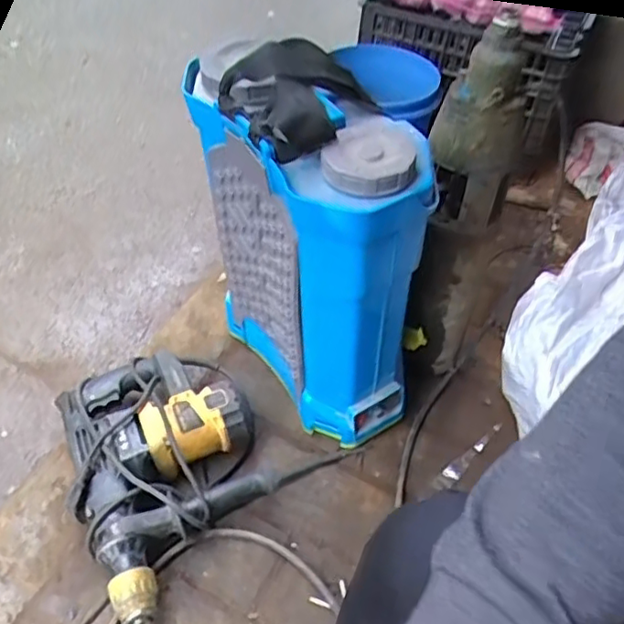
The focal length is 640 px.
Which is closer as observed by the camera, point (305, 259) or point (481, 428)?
point (305, 259)

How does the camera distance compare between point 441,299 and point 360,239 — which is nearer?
point 360,239

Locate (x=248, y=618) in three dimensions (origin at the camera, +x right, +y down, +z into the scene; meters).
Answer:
(-0.080, 0.386, 0.799)

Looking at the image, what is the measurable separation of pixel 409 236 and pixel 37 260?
118.8 cm

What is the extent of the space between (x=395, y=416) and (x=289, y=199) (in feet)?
1.411

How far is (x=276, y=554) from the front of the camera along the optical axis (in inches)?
33.76

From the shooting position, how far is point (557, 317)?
2.939 feet

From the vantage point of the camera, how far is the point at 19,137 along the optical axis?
200.7 cm

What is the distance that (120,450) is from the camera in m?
0.861

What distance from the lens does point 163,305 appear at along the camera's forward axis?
146.4 cm

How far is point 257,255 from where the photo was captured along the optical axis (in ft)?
2.899

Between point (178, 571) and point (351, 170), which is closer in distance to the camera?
point (351, 170)

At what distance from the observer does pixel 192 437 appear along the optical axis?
88.8 centimetres

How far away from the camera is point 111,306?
1456mm

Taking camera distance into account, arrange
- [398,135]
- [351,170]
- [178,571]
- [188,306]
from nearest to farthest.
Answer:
[351,170], [398,135], [178,571], [188,306]

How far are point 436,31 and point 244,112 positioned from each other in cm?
126.0

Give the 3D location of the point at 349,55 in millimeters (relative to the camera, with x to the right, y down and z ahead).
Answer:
(113, -767, 1897)

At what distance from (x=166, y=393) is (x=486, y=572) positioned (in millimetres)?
823

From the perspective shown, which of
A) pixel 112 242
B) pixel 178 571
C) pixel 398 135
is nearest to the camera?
pixel 398 135

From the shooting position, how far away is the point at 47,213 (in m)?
1.726

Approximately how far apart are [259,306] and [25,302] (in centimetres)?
75.2

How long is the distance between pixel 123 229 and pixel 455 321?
103.7 cm

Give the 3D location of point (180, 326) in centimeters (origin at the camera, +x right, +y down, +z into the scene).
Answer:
(-23.9, 2.6, 115.4)
